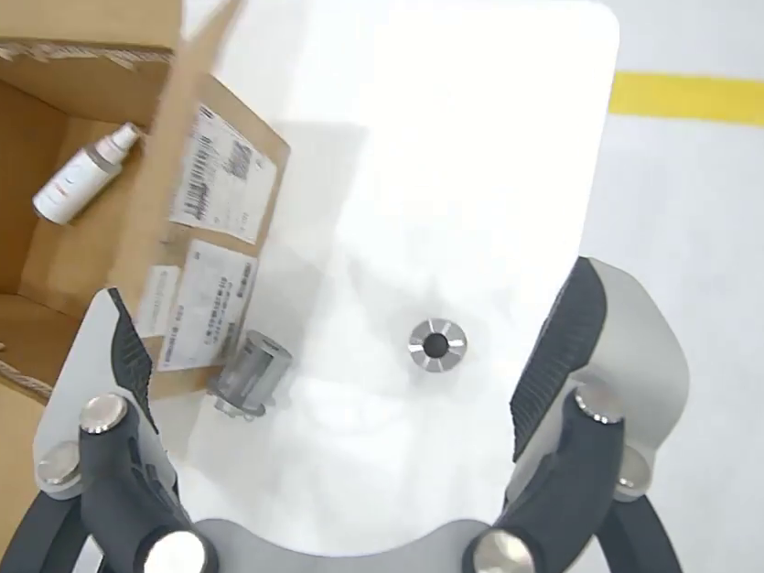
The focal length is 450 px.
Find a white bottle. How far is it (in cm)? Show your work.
Position in the image: (95, 165)
Edge pixels: (42, 217), (134, 125)
Apparent size = √((134 - 42)² + (217 - 125)²) = 130 px
Actual size ≈ 13.4 cm
Distance from the camera = focal length · actual size / apparent size = 450 · 13.4 / 130 = 46.4 cm
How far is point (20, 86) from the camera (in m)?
0.440
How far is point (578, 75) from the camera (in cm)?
35.9
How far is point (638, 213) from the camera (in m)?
0.797
